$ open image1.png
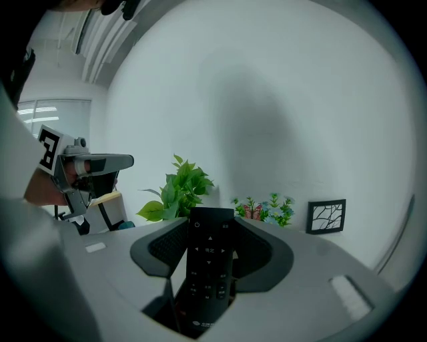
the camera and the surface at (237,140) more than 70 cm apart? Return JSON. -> {"estimate": false}
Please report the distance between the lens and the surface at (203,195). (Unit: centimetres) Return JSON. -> {"estimate_cm": 42.9}
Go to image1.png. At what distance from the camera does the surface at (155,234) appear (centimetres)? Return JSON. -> {"estimate_cm": 6.5}
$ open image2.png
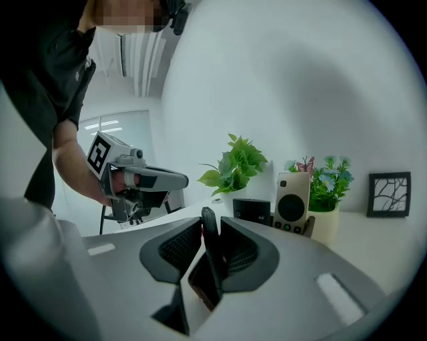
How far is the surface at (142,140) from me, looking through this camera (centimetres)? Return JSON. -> {"estimate_cm": 177.1}
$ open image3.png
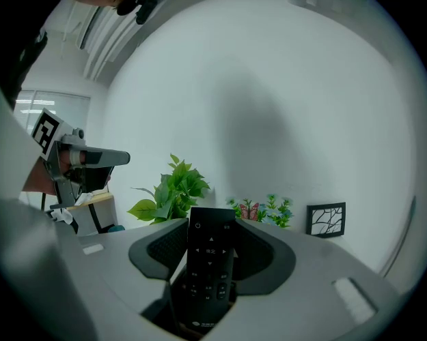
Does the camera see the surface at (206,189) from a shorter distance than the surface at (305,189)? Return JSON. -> {"estimate": false}
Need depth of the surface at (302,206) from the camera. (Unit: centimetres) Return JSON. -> {"estimate_cm": 26.4}
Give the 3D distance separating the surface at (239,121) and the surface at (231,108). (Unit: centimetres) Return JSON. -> {"estimate_cm": 6.0}
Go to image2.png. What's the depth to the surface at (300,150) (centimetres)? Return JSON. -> {"estimate_cm": 26.3}
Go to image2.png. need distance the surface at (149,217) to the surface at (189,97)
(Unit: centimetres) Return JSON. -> {"estimate_cm": 209.2}
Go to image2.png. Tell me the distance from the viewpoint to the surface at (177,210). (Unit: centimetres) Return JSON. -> {"estimate_cm": 192.0}
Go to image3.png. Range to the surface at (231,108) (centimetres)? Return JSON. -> {"estimate_cm": 32.7}
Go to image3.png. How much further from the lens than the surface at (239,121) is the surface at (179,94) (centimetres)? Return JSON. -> {"estimate_cm": 8.5}
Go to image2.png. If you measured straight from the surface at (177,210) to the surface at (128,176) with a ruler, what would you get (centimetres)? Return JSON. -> {"estimate_cm": 205.6}
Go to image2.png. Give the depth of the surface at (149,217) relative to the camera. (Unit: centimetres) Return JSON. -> {"estimate_cm": 167.0}
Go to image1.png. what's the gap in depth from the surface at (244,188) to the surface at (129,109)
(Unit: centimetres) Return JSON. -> {"estimate_cm": 27.1}
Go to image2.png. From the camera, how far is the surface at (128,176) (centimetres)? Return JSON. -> {"estimate_cm": 13.7}
